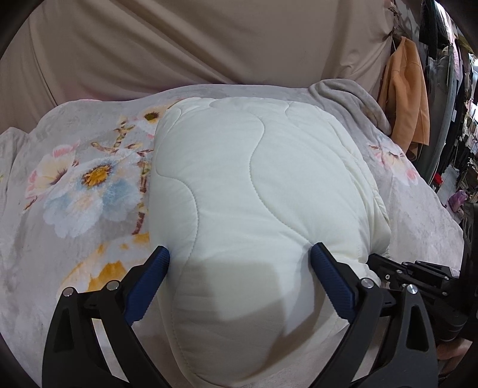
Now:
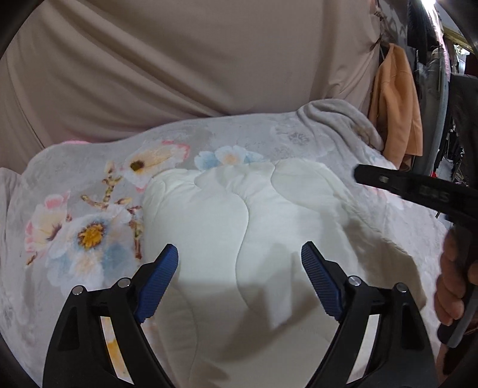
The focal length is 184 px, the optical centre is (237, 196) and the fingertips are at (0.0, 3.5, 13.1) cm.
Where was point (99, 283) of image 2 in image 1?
[96, 215]
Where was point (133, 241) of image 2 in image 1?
[139, 178]
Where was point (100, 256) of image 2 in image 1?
[102, 192]
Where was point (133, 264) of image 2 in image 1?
[136, 197]
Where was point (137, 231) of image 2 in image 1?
[145, 169]
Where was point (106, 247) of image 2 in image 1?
[110, 184]
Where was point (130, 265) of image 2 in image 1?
[132, 198]
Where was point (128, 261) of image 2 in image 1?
[130, 195]
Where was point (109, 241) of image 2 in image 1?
[114, 178]
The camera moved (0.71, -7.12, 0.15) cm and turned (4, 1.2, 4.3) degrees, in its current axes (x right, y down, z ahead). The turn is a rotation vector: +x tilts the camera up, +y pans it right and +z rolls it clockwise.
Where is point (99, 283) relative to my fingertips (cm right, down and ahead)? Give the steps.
Same point in image 1: (96, 215)
Lens distortion: too large to triangulate
Depth by eye ≈ 19.0 cm
Right of the camera ≈ -20.3 cm
Down from the camera ≈ 12.8 cm
From the fingertips = (right, down, depth) - fingertips = (-20.3, 12.8, 19.0) - (0.0, 3.5, 13.1) = (-20.3, 9.3, 5.9) cm
If I closed now, would that point be between the fingertips? no
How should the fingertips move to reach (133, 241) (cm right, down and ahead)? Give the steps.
Same point in image 1: (139, 178)
Lens distortion: too large to triangulate
Depth by eye ≈ 25.4 cm
Right of the camera ≈ -16.6 cm
Down from the camera ≈ 7.3 cm
From the fingertips = (right, down, depth) - fingertips = (-16.6, 7.3, 25.4) - (0.0, 3.5, 13.1) = (-16.6, 3.8, 12.3) cm
If I closed now, would that point be between the fingertips? no
